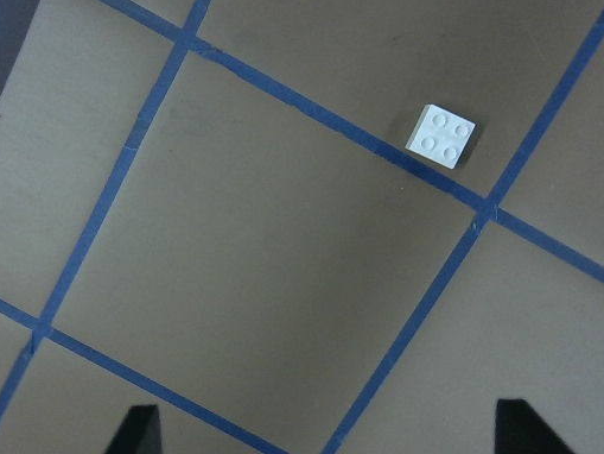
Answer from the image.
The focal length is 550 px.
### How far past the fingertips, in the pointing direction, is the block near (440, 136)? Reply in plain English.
Ignoring sideways offset, the block near (440, 136) is ahead of the fingertips along the tool axis by 8.2 in.

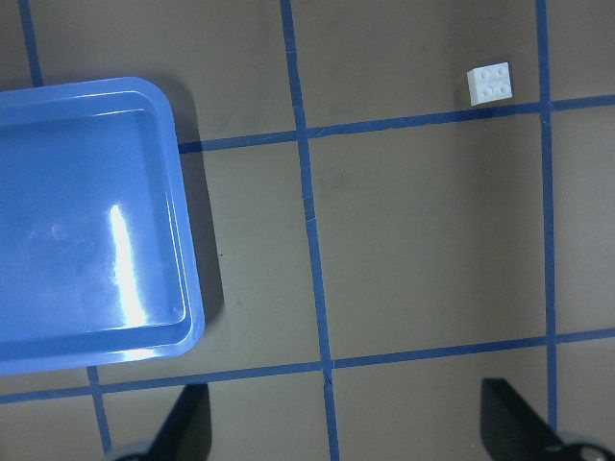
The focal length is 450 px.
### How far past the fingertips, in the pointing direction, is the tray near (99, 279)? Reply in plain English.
Ignoring sideways offset, the tray near (99, 279) is ahead of the fingertips along the tool axis by 11.5 in.

